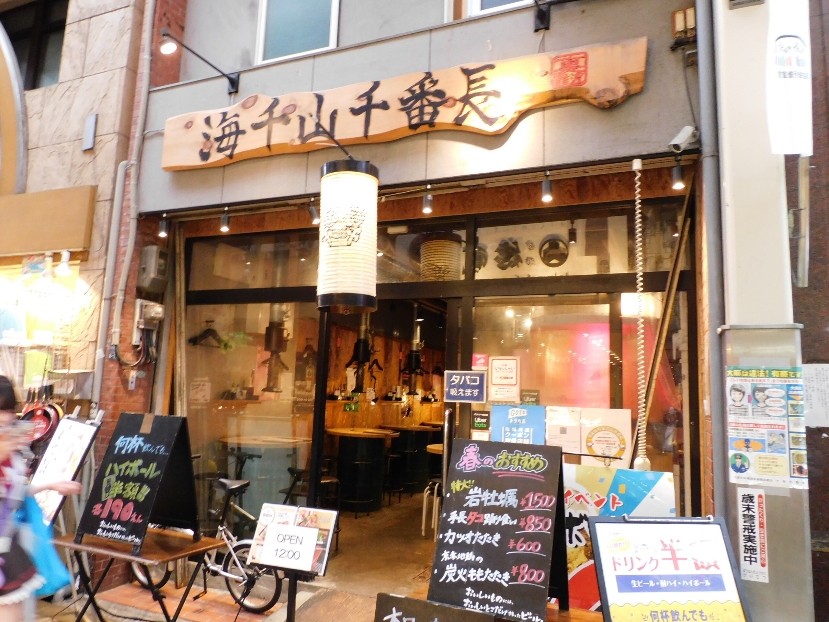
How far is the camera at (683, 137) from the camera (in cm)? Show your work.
Endpoints: (695, 128), (672, 150)
Actual size ≈ 16.7 cm
Apparent size = √((695 - 672)² + (150 - 128)²) = 32 px
Focal length ≈ 570 px
Depth = focal length · actual size / apparent size = 570 · 16.7 / 32 = 297.5 cm
